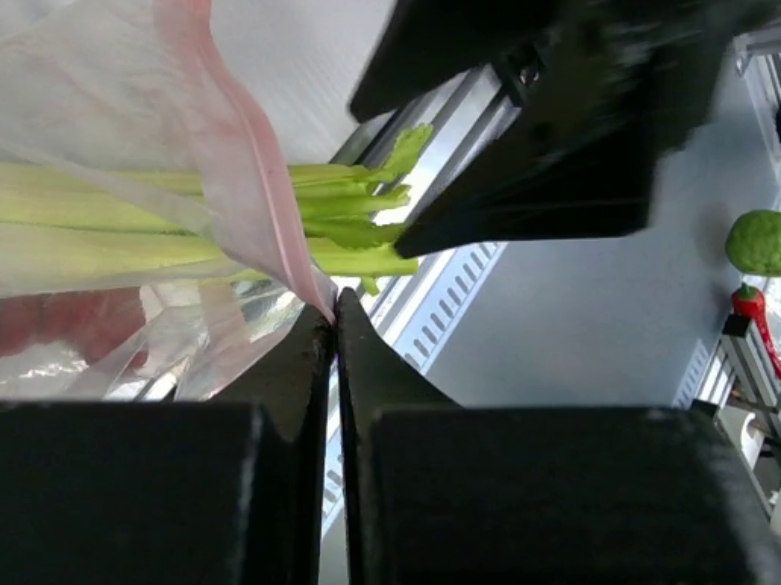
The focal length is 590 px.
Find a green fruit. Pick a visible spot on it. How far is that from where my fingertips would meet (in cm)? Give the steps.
Where the fingertips would meet: pixel (331, 299), depth ≈ 14.9 cm
Green fruit: pixel (766, 243), depth ≈ 63.8 cm
Forward = object depth - fingertip depth = 63.8 - 14.9 = 48.9 cm
Right of the fingertips ≈ 46.7 cm
Down from the fingertips ≈ -0.2 cm
Distance = √(forward² + right² + down²) = √(48.9² + 46.7² + (-0.2)²) = 67.6 cm
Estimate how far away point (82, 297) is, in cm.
26.5
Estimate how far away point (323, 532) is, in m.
0.08
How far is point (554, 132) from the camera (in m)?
0.14
